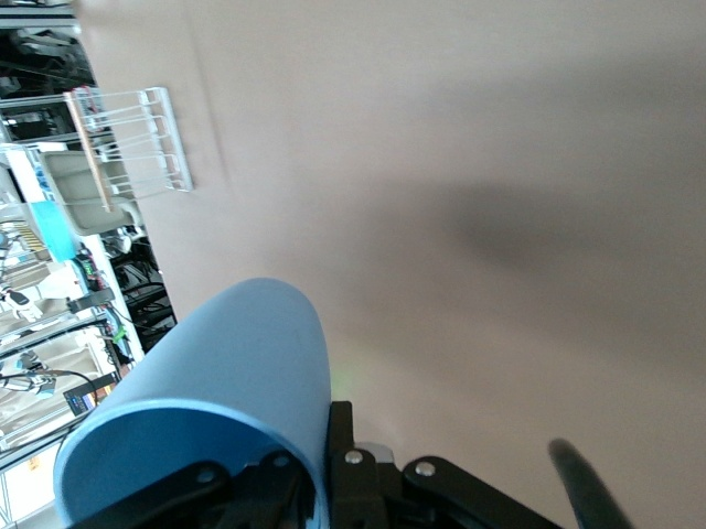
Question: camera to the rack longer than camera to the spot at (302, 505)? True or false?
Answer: True.

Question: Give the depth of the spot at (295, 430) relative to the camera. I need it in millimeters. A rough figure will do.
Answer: 115

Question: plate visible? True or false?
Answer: False.

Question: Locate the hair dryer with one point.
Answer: No hair dryer in this image.

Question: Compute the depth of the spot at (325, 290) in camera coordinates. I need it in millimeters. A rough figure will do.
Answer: 720

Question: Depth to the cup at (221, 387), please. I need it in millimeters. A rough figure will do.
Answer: 112

